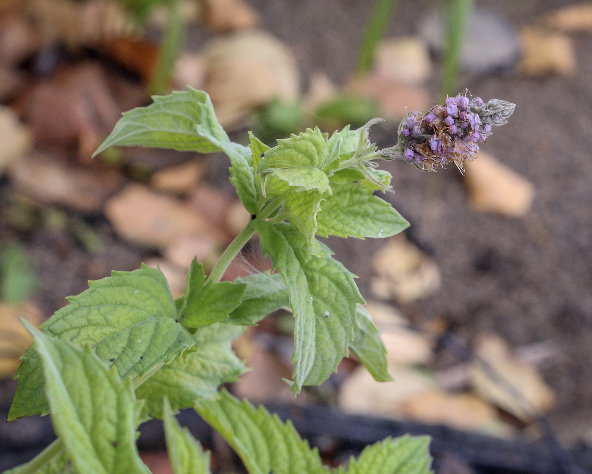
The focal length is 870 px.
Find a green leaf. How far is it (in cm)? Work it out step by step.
Position in the image: (109, 330)
Opposite edges: (10, 408), (171, 296)
Apparent span = √((171 − 10)² + (408 − 296)²) = 196 px
True span ≈ 4.7 cm
Distance from the camera = focal length × true span ÷ apparent span = 870 × 4.7 ÷ 196 = 20.9 cm
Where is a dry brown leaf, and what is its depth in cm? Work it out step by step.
Position in the image: (155, 217)
Opposite edges: (106, 206), (223, 235)
Apparent span = √((223 − 106)² + (235 − 206)²) = 121 px
True span ≈ 6.0 cm
Distance from the camera = focal length × true span ÷ apparent span = 870 × 6.0 ÷ 121 = 43.1 cm
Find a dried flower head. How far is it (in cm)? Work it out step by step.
Position in the image: (448, 132)
Opposite edges: (383, 157), (513, 105)
Apparent span = √((513 − 383)² + (157 − 105)²) = 140 px
True span ≈ 3.2 cm
Distance from the camera = focal length × true span ÷ apparent span = 870 × 3.2 ÷ 140 = 19.9 cm
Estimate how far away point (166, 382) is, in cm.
23.1
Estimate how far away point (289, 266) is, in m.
0.211
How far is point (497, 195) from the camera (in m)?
0.490
